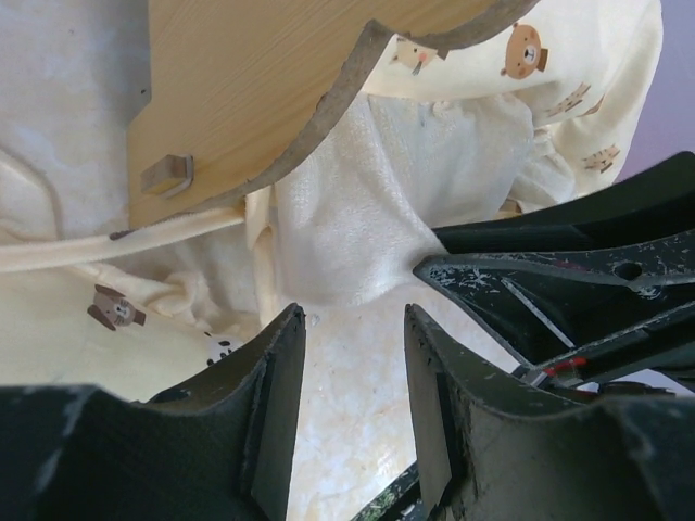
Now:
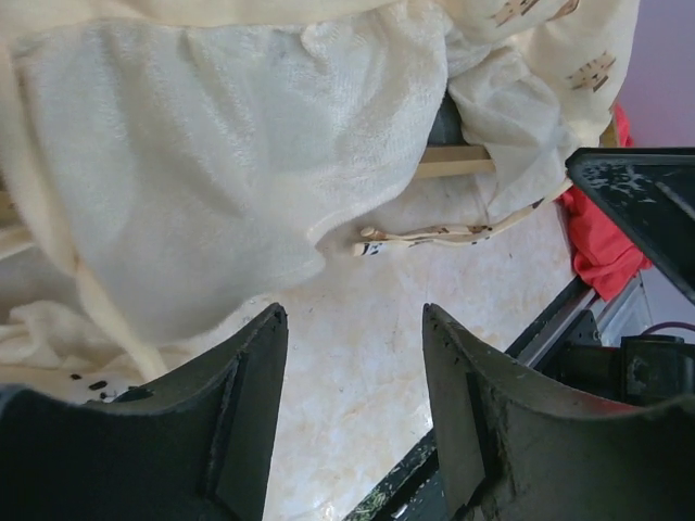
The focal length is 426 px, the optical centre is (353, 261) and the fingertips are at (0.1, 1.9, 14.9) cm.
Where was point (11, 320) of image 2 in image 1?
[170, 281]
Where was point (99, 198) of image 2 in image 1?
[303, 192]
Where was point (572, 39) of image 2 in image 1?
[591, 132]
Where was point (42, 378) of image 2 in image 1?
[187, 330]
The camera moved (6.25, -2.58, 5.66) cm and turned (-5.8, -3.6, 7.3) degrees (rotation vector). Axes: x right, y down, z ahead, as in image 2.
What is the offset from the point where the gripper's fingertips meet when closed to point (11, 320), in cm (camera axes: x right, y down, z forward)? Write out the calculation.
In image 1: (170, 281)
Lens distortion: small
With the camera's turn undone = (170, 281) rotated by (5.8, 3.6, -7.3) degrees = (202, 259)
Disparity in x = 202 − 11 = 191 px
Pixels from centre = 202 − 353 = -151 px
Depth = (focal length × move right − pixels from centre × move ahead) / disparity = (426 × 6.25 − (-151) × 5.66) / 191 = (2662.5 − (-854.66)) / 191 = 3517.16 / 191 = 18.4 cm
Right of the camera ≈ -15.0 cm
Down from the camera ≈ 2.6 cm
From the fingertips = (right, down, depth) − fingertips = (-15.0, 2.6, 18.4) − (0.1, 1.9, 14.9) = (-15.1, 0.7, 3.5) cm
Would closing now pinch that exact spot? no
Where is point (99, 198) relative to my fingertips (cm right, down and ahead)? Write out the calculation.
In image 1: (303, 192)
Lens distortion: small
With the camera's turn undone = (303, 192) rotated by (5.8, 3.6, -7.3) degrees = (318, 153)
Disparity in x = 318 − 99 = 219 px
Pixels from centre = 318 − 353 = -35 px
Depth = (focal length × move right − pixels from centre × move ahead) / disparity = (426 × 6.25 − (-35) × 5.66) / 219 = (2662.5 − (-198.1)) / 219 = 2860.6 / 219 = 13.1 cm
Right of the camera = (x − centre x) × depth / focal length = (99 − 353) × 13.1 / 426 = -7.8 cm
Down from the camera = (y − centre y) × depth / focal length = (198 − 261) × 13.1 / 426 = -1.9 cm
From the fingertips = (right, down, depth) − fingertips = (-7.8, -1.9, 13.1) − (0.1, 1.9, 14.9) = (-7.9, -3.8, -1.8) cm
Would closing now pinch that exact spot? no
